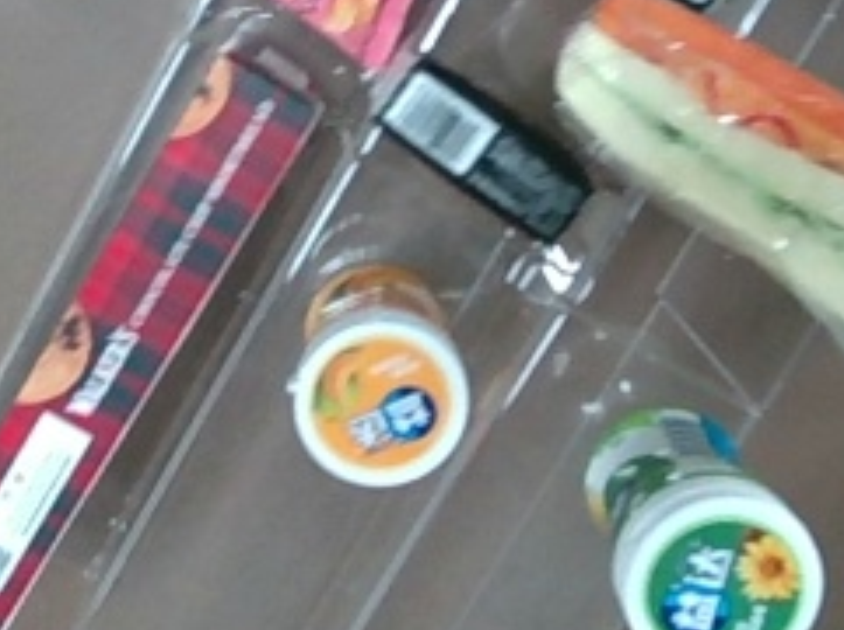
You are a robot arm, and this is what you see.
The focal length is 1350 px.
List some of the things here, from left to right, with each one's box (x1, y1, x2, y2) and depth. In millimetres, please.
white lidded jar: [291, 262, 473, 490]; 421 mm
small black box: [382, 60, 592, 245]; 435 mm

